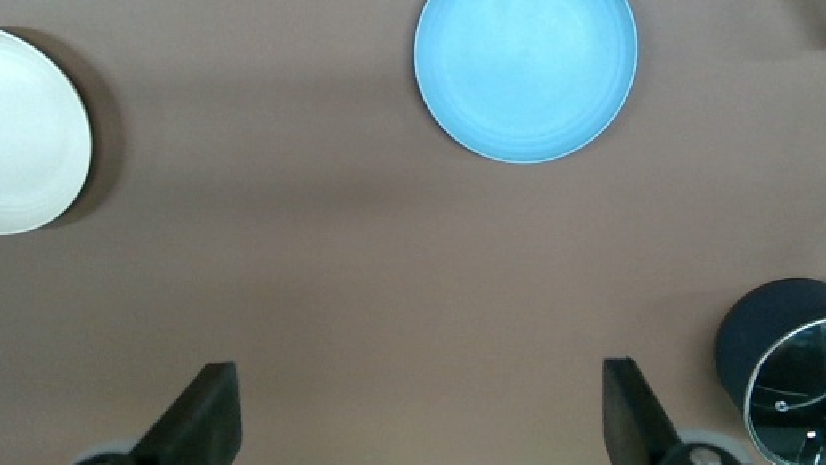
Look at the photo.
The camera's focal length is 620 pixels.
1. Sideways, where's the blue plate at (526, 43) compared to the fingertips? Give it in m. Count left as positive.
-0.073
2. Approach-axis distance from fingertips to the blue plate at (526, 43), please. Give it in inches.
16.8
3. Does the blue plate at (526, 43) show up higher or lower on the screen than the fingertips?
higher
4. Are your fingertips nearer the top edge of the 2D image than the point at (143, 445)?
yes
